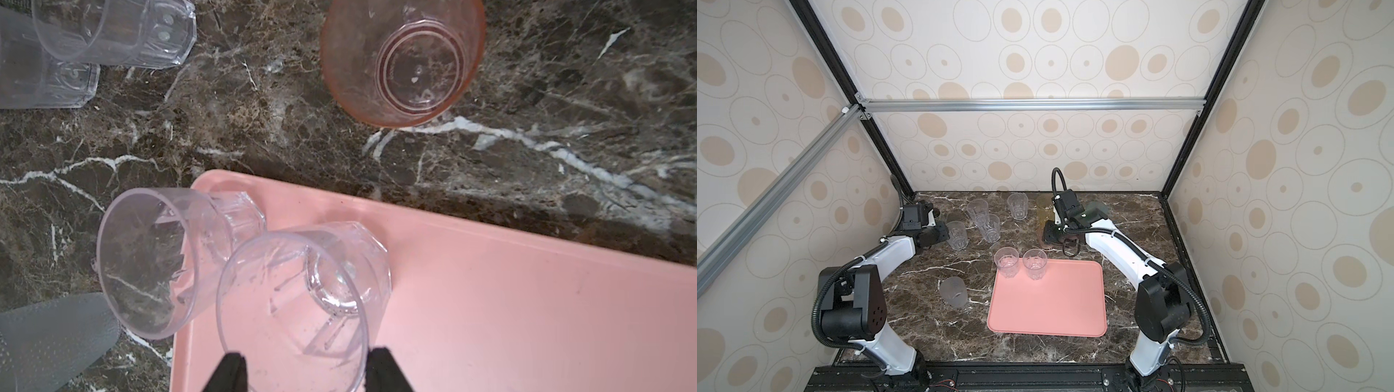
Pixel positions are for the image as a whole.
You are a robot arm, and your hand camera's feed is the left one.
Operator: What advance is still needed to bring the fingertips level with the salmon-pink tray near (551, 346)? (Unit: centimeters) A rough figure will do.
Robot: approximately 8 centimeters
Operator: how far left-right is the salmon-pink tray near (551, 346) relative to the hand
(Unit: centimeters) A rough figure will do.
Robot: 14 centimeters right
